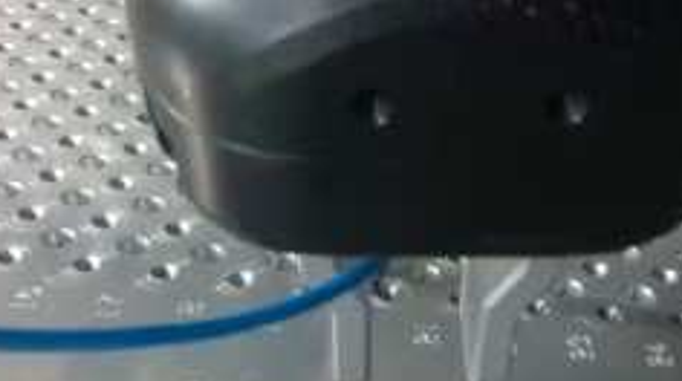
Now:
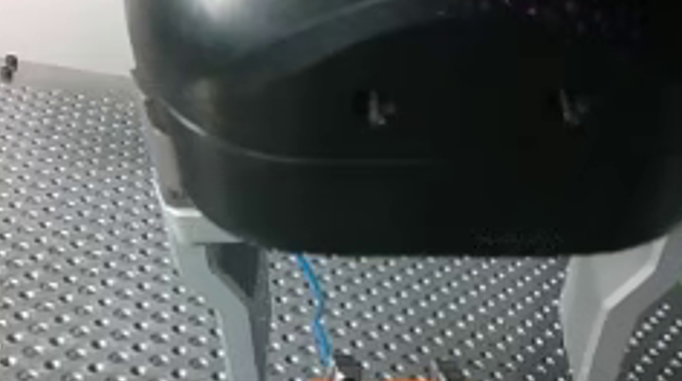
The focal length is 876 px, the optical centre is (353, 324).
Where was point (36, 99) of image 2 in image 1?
out of view
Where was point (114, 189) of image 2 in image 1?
out of view
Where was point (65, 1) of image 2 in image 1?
out of view
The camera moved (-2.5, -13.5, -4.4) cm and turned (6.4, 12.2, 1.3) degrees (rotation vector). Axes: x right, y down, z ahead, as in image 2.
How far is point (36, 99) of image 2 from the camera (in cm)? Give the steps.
In image 1: out of view, so can't triangulate
Depth ≈ 69.5 cm
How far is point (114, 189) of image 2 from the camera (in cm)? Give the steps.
In image 1: out of view, so can't triangulate
Depth ≈ 59.6 cm
